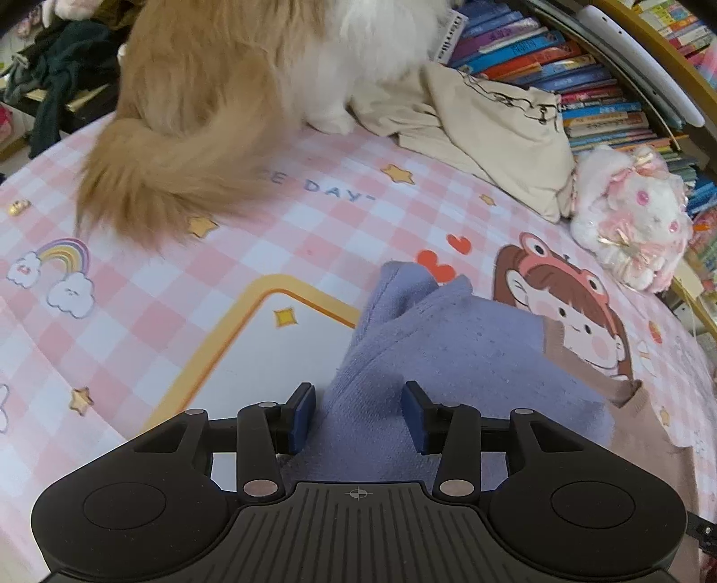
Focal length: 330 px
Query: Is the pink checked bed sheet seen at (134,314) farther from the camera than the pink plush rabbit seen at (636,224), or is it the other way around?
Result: I think the pink plush rabbit.
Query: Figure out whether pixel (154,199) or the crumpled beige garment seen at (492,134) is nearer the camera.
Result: I'd say pixel (154,199).
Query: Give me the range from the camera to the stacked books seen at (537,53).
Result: Close to 13.1 inches.
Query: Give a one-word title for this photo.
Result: Laundry
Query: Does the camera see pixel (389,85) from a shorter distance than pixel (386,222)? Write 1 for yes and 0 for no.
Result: 0
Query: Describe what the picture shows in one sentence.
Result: A black two-fingered gripper is held over a lilac and brown cloth on a pink checked sheet with cartoon prints, with a fluffy orange and white animal, a beige cloth, a plush toy and rows of books beyond it.
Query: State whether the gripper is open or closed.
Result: The gripper is open.
